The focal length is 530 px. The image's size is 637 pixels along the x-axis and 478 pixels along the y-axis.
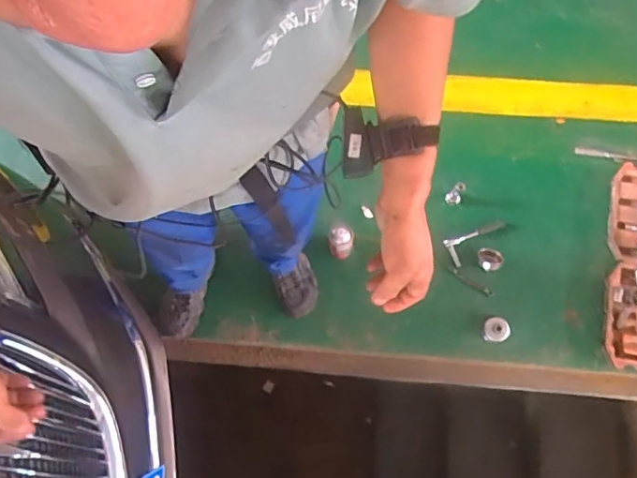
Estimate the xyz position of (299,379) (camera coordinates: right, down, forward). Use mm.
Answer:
(-94, 695, 2658)

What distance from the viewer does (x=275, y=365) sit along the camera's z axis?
4.921 ft

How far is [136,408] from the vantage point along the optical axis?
42.08 inches

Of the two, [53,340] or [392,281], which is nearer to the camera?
[392,281]

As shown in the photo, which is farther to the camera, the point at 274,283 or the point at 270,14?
the point at 274,283

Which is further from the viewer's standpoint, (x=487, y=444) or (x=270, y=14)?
(x=487, y=444)

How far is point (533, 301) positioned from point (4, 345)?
1.229 metres

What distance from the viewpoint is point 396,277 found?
1.787 ft

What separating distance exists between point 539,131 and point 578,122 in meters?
0.122

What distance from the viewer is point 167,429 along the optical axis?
1.208 metres

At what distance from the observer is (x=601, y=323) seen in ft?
4.660

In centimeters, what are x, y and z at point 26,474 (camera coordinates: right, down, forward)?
(-42.1, 34.0, 79.1)

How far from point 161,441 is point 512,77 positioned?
137.1 cm

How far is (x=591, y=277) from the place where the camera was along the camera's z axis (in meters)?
1.465

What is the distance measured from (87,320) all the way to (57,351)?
0.444ft

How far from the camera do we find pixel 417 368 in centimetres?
147.4

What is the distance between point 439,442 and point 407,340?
107.2 cm

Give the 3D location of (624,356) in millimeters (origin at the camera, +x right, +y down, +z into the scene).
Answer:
(805, 310, 1375)

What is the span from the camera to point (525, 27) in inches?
62.85

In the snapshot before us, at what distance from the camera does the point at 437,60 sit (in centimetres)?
50.5

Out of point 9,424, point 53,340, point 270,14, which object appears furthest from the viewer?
point 53,340

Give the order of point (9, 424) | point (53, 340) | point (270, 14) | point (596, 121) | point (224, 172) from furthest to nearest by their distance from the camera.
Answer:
point (596, 121), point (53, 340), point (9, 424), point (224, 172), point (270, 14)

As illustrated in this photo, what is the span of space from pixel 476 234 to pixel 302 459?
4.797 ft
